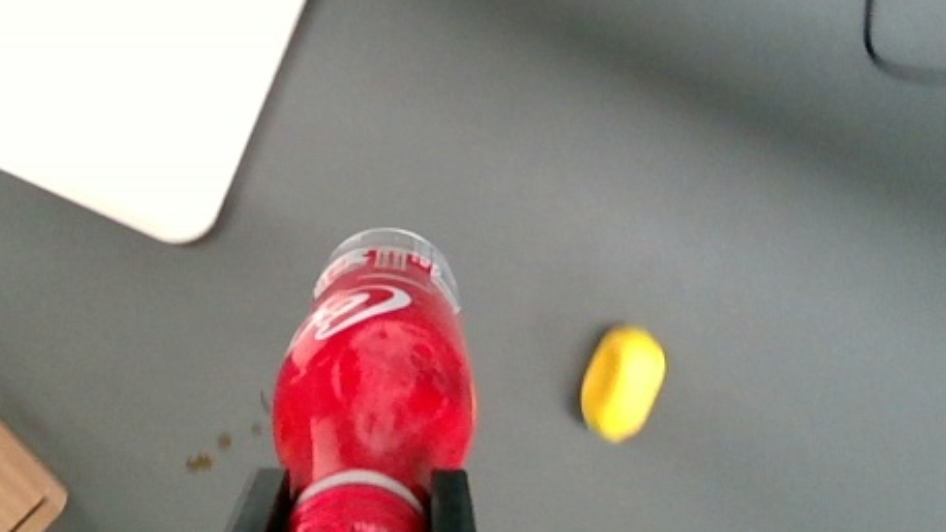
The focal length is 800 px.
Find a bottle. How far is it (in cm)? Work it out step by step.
Position in the image: (373, 377)
Opposite edges: (276, 454), (466, 454)
Span in the image = 466 - 276 = 190 px
Physical span ≈ 4.2 cm
Depth = focal length * physical span / span in the image = 800 * 4.2 / 190 = 17.7 cm
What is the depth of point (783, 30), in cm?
56.3
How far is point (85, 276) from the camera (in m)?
0.608
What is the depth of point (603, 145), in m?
0.580
